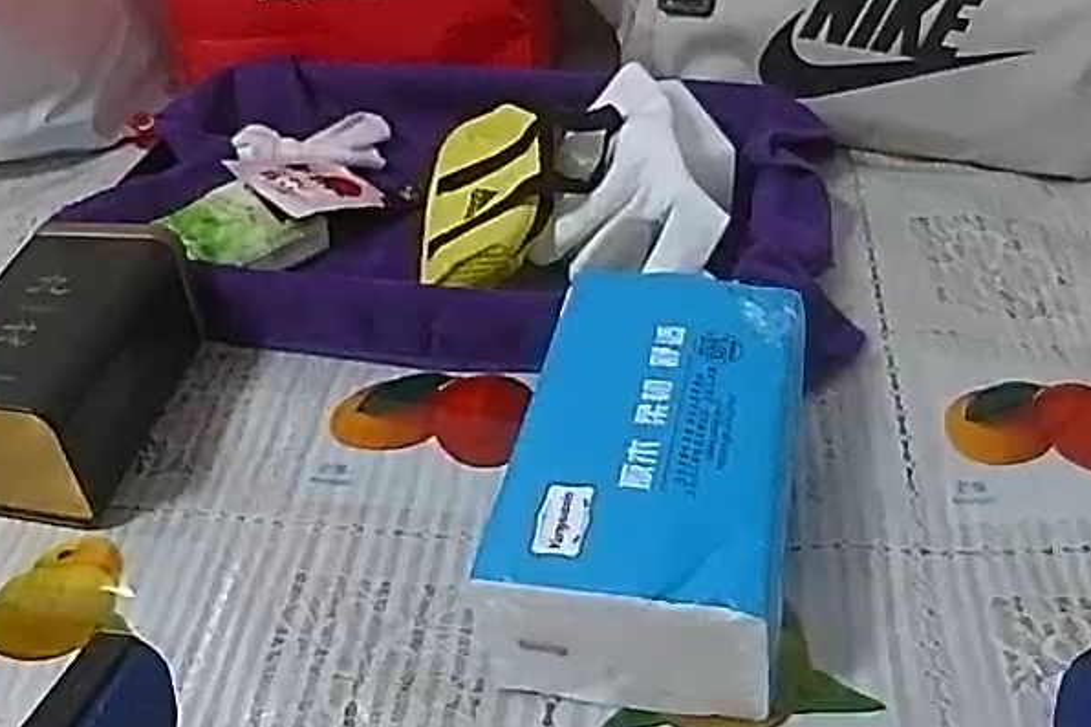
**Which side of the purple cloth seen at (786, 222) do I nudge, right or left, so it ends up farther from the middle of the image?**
Left

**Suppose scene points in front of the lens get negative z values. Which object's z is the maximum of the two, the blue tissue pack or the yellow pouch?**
The blue tissue pack

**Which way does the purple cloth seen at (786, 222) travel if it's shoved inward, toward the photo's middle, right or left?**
Left

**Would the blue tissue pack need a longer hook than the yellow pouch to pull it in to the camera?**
No

